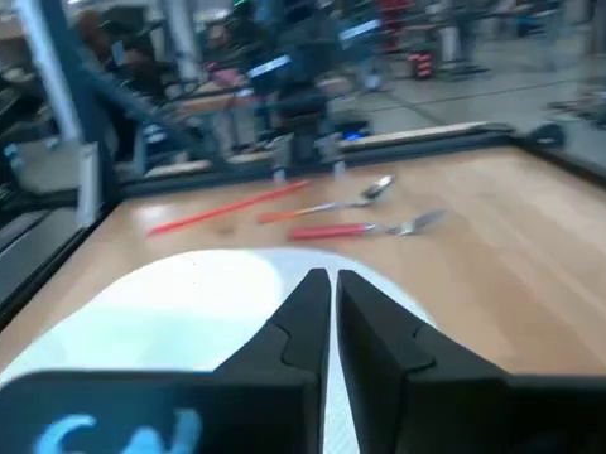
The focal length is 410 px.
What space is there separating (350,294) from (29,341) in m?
0.415

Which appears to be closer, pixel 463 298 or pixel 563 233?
pixel 463 298

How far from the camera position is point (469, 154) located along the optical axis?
0.719 m

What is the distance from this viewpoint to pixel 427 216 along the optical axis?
52.5 cm

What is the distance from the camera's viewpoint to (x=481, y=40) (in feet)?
14.421

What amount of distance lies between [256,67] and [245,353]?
1.684 feet

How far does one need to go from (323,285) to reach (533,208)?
498 millimetres

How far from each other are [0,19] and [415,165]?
392.9 cm

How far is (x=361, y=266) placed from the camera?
43.5 centimetres

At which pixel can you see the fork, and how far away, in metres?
[364, 227], 0.514 metres

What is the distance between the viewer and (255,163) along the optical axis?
29.99 inches

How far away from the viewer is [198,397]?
0.033 m

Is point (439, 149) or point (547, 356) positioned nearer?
point (547, 356)

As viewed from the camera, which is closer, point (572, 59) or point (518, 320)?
point (518, 320)

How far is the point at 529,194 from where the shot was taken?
1.781 feet

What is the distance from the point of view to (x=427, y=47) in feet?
14.345

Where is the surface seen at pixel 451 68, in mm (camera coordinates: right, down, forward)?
(1619, -1730, 4460)

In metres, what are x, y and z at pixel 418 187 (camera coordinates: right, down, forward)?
(0.173, -0.060, 0.616)
